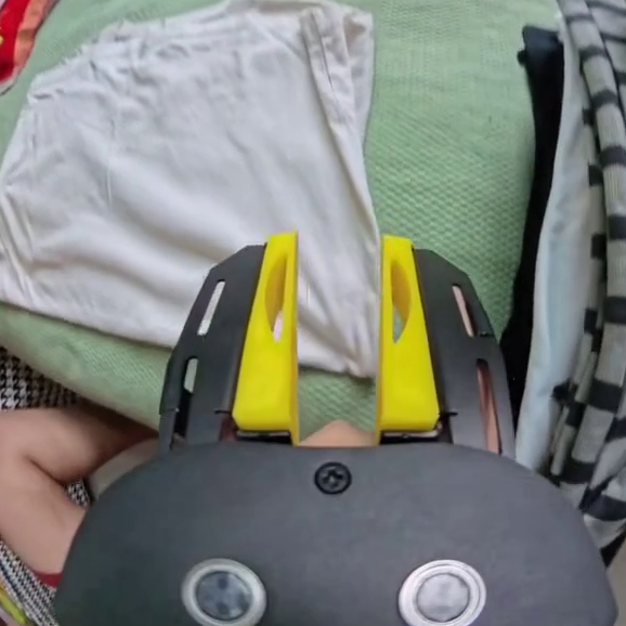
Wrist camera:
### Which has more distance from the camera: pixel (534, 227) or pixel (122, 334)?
Pixel (122, 334) is the more distant one.

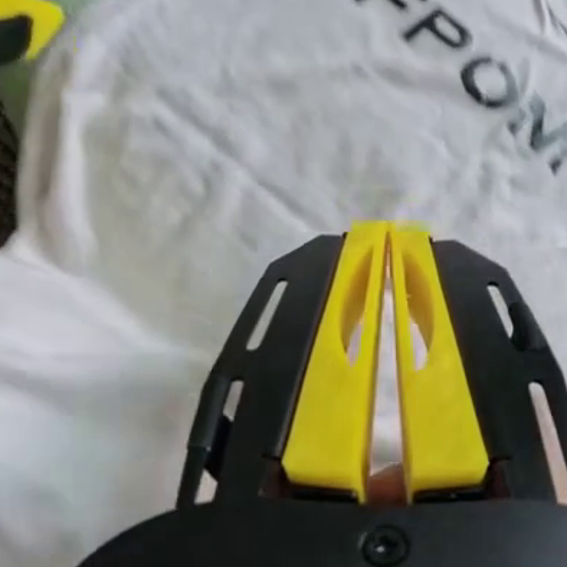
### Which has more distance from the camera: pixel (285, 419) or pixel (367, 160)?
Pixel (367, 160) is the more distant one.

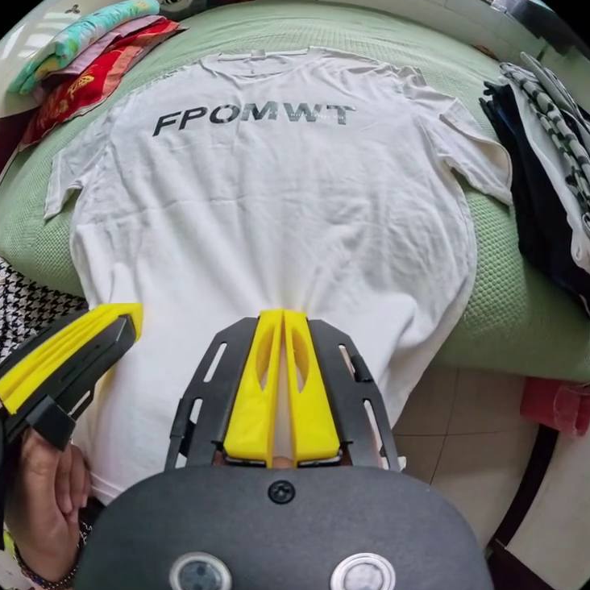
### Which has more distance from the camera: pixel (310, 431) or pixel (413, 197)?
Pixel (413, 197) is the more distant one.

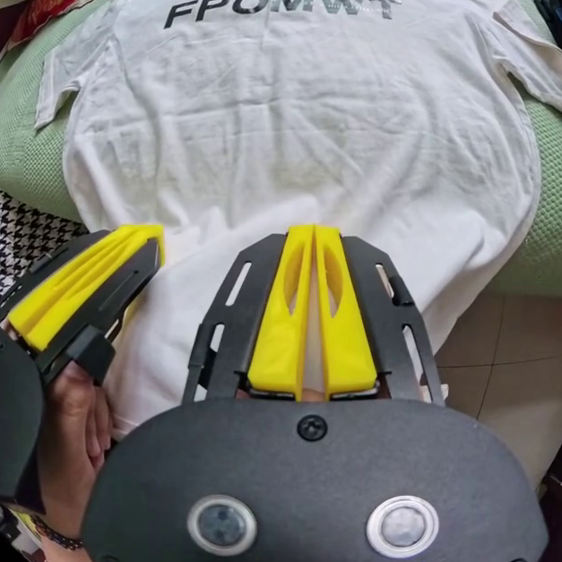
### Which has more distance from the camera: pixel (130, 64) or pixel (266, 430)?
Pixel (130, 64) is the more distant one.

